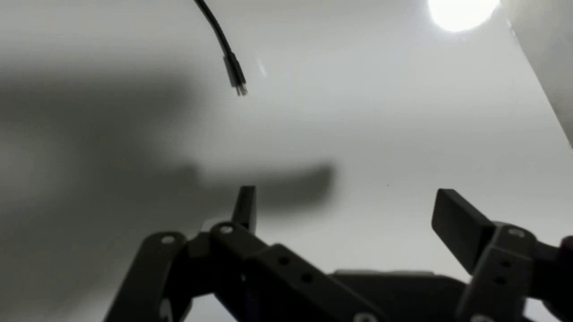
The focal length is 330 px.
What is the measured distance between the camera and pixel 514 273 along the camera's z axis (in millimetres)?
87

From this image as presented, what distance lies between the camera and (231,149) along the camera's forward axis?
232 millimetres

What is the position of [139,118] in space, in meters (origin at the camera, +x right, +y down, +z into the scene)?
(-0.099, -0.030, 0.222)

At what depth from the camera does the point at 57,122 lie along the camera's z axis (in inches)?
8.71

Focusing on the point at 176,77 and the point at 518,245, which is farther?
the point at 176,77

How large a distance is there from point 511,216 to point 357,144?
139 millimetres

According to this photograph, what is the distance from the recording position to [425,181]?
245 mm

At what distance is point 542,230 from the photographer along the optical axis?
0.855 ft

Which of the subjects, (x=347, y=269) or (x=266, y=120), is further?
(x=347, y=269)

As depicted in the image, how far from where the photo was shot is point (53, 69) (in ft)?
0.689

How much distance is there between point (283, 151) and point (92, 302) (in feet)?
0.675

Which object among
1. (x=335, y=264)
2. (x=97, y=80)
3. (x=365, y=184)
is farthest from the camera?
(x=335, y=264)

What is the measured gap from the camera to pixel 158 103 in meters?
0.219

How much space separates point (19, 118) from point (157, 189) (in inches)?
3.91

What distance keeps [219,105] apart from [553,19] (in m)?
0.221

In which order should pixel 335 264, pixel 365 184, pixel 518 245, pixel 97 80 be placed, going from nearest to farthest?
pixel 518 245
pixel 97 80
pixel 365 184
pixel 335 264

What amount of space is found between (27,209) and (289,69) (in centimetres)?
21.7

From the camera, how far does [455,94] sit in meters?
0.222

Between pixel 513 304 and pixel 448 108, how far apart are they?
0.177 meters

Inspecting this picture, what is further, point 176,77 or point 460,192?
point 460,192

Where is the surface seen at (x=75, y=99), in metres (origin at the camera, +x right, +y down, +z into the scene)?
(-0.139, -0.041, 0.217)

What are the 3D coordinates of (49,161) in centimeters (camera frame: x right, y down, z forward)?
(-16.7, -0.1, 23.1)

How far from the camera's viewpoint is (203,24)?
203 mm
